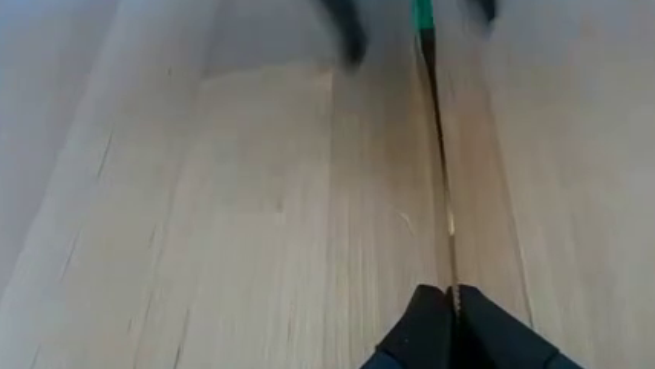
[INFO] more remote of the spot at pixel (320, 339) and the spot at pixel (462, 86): the spot at pixel (462, 86)
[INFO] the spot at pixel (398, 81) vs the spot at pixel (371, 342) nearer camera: the spot at pixel (371, 342)
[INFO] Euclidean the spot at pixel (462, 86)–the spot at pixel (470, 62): 1 centimeter
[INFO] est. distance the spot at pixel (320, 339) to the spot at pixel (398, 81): 9 centimeters
